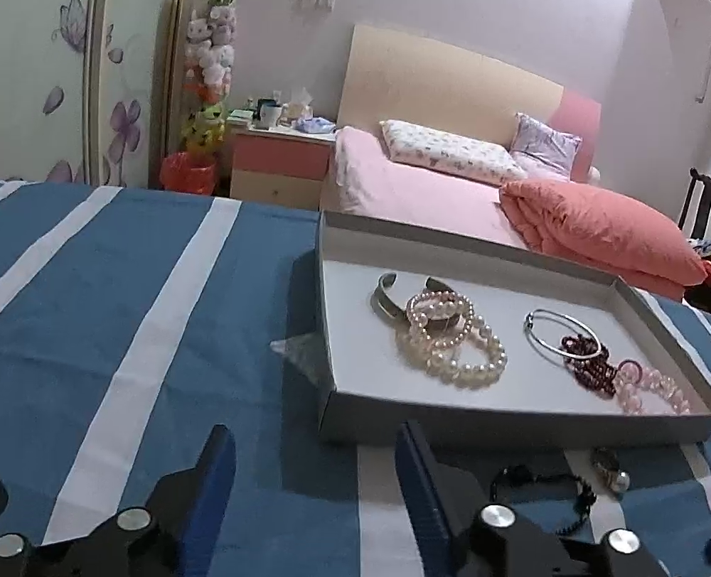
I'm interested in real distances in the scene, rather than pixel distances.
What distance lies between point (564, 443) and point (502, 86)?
2.25 metres

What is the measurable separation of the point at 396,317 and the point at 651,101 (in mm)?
2911

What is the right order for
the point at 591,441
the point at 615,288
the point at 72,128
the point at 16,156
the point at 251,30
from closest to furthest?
the point at 591,441, the point at 615,288, the point at 16,156, the point at 72,128, the point at 251,30

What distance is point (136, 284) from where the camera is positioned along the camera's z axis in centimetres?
27.2

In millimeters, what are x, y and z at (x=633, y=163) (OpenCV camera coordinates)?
(1809, -840, 2353)

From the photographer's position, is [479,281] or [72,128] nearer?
[479,281]

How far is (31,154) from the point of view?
932 mm

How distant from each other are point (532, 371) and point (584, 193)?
1.27m

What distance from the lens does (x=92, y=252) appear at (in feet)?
0.96

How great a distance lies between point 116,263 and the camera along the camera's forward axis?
11.36 inches

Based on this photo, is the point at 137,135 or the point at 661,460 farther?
the point at 137,135

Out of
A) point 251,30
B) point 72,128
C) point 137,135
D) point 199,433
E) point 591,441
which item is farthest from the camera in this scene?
point 251,30

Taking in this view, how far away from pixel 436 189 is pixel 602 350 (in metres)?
1.36

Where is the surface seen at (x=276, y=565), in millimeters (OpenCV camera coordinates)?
(-29, 106, 142)

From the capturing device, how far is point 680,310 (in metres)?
0.49

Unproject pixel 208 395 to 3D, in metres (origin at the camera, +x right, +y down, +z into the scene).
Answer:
(-0.074, 0.054, 0.208)

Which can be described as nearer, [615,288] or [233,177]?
[615,288]

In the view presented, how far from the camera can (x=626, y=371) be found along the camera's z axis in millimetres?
298

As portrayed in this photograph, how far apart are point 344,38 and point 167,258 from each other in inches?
80.22

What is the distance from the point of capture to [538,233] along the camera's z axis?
4.461 feet

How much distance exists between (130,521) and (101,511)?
0.10 metres

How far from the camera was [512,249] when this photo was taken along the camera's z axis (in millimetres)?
388

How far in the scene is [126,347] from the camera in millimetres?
221
